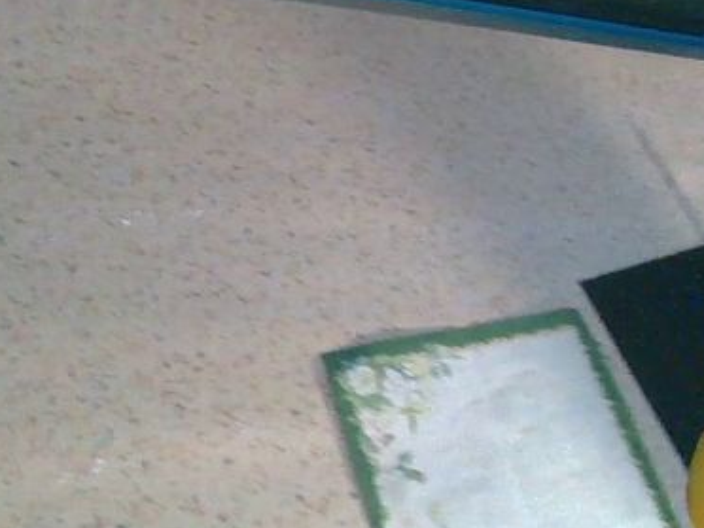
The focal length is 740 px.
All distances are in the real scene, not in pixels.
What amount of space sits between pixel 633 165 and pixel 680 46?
19.8 centimetres

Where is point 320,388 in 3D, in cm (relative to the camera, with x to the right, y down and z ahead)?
(-1.6, 6.0, 36.4)

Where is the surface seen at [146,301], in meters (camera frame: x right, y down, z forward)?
(-0.098, 0.018, 0.350)

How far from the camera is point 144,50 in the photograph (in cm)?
42.1

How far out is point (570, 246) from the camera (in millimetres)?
474

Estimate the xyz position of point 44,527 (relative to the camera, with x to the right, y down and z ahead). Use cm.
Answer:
(-12.1, 10.3, 29.2)

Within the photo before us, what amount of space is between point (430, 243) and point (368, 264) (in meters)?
0.04

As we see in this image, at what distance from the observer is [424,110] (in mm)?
484

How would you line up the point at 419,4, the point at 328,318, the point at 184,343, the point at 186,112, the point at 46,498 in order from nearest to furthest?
the point at 46,498 → the point at 184,343 → the point at 328,318 → the point at 186,112 → the point at 419,4

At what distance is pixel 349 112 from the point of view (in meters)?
0.46

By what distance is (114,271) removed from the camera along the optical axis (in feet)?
1.15

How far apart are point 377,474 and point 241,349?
86mm

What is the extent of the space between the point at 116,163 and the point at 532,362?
251 mm

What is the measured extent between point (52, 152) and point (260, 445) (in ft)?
0.59

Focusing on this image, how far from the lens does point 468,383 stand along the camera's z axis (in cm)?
39.8

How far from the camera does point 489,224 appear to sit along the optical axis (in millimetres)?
458

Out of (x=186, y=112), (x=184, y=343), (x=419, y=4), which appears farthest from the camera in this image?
(x=419, y=4)

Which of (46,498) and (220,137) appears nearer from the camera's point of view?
(46,498)

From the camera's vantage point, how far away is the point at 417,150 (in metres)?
0.46

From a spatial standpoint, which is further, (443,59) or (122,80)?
(443,59)

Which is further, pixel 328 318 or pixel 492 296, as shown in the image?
pixel 492 296

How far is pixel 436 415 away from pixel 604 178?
0.23m

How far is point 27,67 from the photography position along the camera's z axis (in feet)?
1.26
